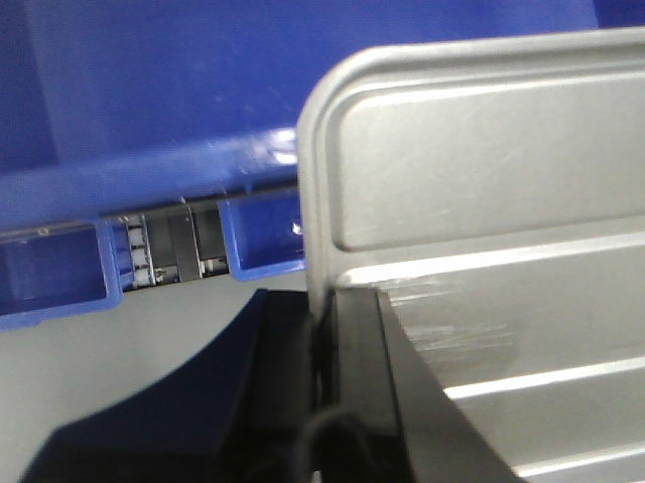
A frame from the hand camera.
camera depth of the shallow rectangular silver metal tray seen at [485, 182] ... 12.5 cm
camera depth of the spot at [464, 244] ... 12.8 cm
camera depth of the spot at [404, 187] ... 12.1 cm
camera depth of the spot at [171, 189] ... 16.2 cm
